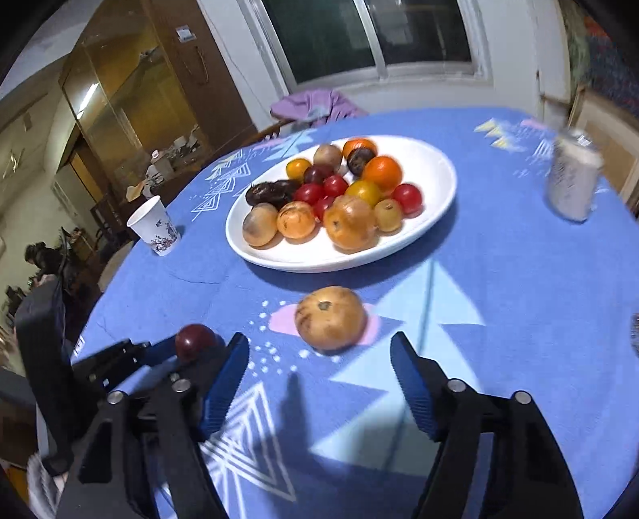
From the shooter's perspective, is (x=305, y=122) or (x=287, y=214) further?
(x=305, y=122)

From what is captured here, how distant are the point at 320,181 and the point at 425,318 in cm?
19.2

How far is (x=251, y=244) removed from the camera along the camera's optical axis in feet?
0.789

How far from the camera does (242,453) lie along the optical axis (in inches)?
5.05

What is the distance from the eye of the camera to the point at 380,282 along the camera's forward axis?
19.5cm

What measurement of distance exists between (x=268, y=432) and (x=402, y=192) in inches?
8.75

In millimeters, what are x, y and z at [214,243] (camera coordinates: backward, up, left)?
(-323, 23, 144)

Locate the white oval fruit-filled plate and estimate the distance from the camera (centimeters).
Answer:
[436, 215], 17.4 centimeters

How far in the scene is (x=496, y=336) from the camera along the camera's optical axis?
5.20 inches

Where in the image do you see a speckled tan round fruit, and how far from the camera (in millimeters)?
[330,317], 150 millimeters

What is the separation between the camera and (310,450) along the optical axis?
12.2 cm

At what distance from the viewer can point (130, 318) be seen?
0.899ft

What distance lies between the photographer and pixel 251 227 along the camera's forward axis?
0.233m

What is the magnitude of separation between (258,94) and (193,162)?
560 millimetres

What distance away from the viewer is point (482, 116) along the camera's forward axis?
0.364 meters

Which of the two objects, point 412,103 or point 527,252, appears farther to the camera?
point 412,103

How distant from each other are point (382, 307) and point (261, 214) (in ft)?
0.461

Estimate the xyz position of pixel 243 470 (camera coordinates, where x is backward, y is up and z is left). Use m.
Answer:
(-0.119, -0.144, 0.053)

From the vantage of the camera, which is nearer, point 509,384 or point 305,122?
point 509,384
